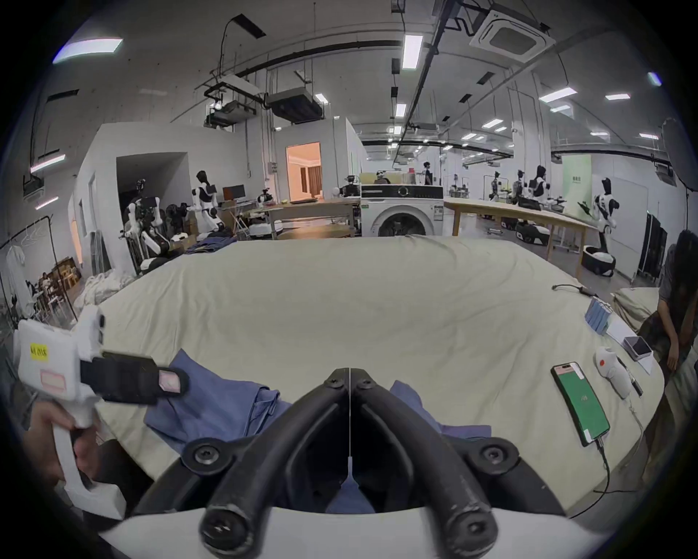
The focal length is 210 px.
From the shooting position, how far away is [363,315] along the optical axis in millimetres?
423

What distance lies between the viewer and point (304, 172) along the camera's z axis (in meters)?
6.473

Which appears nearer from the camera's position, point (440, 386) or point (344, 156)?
point (440, 386)

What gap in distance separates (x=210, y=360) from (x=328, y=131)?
682.7 cm

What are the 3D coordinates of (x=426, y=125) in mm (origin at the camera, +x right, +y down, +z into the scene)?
(3053, -6092, 6317)

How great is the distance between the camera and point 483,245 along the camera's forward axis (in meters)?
0.856

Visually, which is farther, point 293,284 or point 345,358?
point 293,284

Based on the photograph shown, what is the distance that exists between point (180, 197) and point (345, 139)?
4.916 meters

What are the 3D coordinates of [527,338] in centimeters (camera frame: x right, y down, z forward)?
(35.4, 11.6, 29.8)

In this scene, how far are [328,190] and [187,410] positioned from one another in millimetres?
6588

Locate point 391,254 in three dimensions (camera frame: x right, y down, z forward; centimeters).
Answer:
(16.3, -9.8, 78.0)

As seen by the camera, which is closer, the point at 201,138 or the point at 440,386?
the point at 440,386

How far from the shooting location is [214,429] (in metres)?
0.175

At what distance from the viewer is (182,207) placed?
334.9cm

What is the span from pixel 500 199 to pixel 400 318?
6.860 m

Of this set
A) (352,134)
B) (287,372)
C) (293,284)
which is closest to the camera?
(287,372)

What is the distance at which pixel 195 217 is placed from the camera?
154.37 inches

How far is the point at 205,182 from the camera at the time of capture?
2964 mm

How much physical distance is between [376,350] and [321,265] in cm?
43.9

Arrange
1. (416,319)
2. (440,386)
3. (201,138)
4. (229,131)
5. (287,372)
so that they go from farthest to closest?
(229,131), (201,138), (416,319), (287,372), (440,386)

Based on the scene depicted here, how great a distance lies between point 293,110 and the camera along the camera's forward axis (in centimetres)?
418.2

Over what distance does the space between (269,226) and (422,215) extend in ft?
10.554

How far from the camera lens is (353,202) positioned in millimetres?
1442
